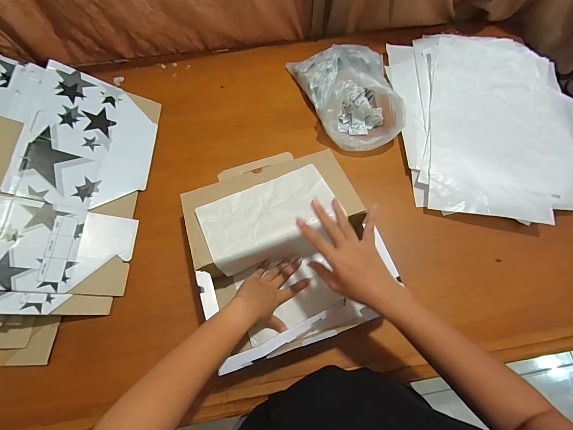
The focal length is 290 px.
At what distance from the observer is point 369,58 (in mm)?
620

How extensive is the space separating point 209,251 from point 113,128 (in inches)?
13.77

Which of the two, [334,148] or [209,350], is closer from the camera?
[209,350]

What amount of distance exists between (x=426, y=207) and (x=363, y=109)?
24.6 cm

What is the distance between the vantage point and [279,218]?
17.74 inches

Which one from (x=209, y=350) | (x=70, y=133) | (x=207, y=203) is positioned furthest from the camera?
(x=70, y=133)

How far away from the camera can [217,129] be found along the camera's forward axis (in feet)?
2.07

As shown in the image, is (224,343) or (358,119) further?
(358,119)

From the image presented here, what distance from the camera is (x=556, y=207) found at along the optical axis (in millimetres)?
522

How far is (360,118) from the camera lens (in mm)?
620

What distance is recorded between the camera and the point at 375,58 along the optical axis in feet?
2.09

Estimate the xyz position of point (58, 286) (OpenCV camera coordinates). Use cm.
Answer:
(-36.5, 11.5, 46.3)

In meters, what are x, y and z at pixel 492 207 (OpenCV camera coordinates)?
(0.369, -0.013, 0.517)

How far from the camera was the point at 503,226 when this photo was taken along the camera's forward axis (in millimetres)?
537

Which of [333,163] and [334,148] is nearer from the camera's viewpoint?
[333,163]

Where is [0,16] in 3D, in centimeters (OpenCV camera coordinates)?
(-54.8, -38.0, 55.3)

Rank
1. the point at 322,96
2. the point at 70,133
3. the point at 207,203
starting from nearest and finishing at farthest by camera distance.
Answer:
the point at 207,203, the point at 70,133, the point at 322,96

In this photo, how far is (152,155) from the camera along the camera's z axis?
1.957 feet

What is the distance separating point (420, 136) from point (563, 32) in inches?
20.61

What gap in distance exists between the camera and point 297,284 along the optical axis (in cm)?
49.7

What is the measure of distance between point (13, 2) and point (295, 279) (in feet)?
2.46

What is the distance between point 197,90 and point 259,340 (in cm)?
54.7

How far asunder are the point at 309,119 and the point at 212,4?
304 mm
